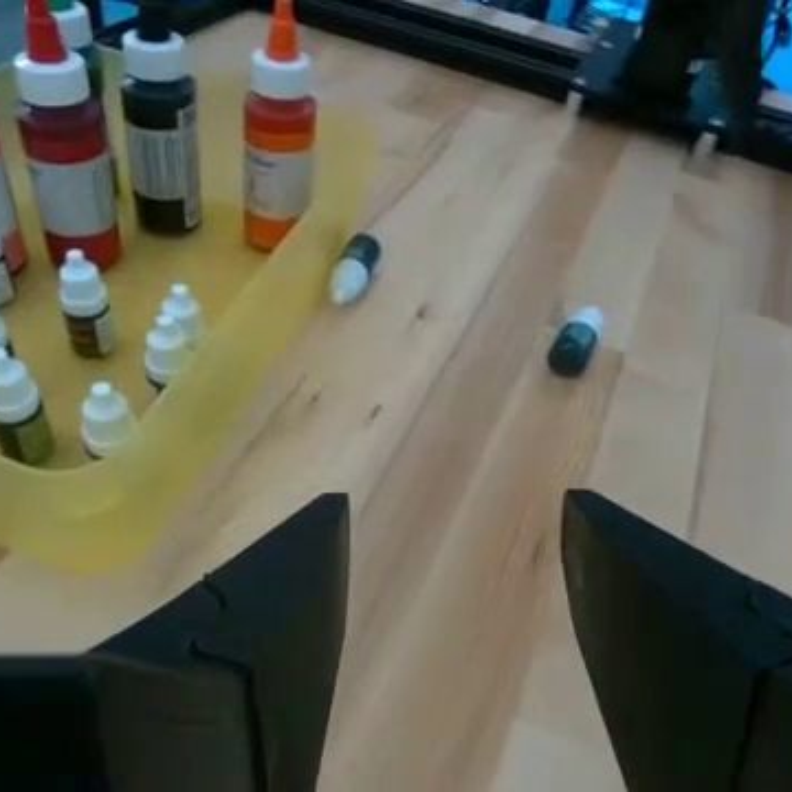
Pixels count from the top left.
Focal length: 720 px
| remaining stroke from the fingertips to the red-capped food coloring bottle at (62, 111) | 22.0 cm |
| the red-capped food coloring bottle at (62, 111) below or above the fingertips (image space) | above |
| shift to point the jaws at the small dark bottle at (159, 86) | 11.9 cm left, then 8.0 cm up |
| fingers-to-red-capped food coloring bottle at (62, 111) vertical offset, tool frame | 6.9 cm up |
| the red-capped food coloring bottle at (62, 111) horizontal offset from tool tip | 14.9 cm left |
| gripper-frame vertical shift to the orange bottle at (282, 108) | 7.1 cm up |
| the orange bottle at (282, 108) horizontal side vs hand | left |
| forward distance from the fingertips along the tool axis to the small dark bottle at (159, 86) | 25.7 cm |
